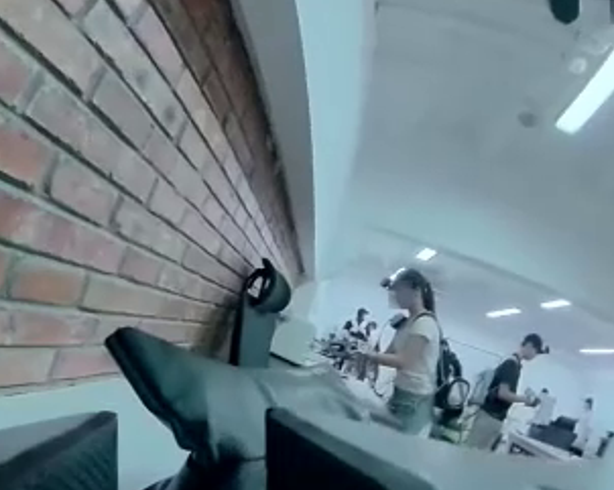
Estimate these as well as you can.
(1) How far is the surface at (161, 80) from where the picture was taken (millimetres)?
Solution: The depth is 373 mm.
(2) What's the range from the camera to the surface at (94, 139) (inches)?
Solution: 11.3 in from the camera.
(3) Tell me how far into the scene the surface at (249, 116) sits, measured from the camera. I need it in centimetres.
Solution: Roughly 70.4 cm from the viewpoint.
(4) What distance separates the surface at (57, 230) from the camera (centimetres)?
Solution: I'd say 26.5 cm.
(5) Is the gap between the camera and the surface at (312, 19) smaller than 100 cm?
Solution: yes
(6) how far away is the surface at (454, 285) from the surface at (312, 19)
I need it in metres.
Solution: That's roughly 4.189 m.
